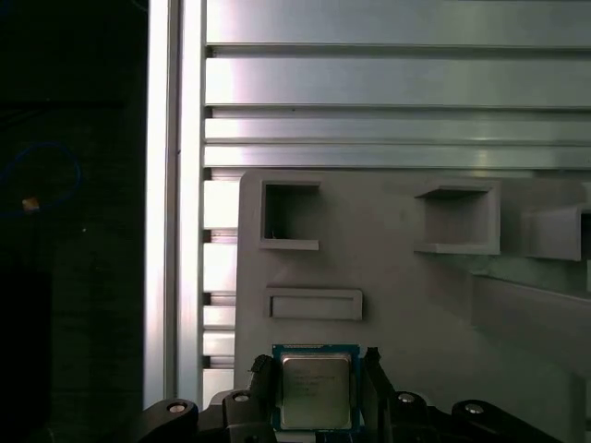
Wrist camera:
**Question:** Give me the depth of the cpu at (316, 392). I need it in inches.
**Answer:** 6.0 in.

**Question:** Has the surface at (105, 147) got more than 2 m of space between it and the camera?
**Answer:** No.

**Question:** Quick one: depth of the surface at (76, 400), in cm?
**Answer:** 107.3 cm.

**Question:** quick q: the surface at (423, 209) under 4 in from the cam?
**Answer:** No.

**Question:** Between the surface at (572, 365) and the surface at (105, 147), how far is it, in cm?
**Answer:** 120.4 cm.

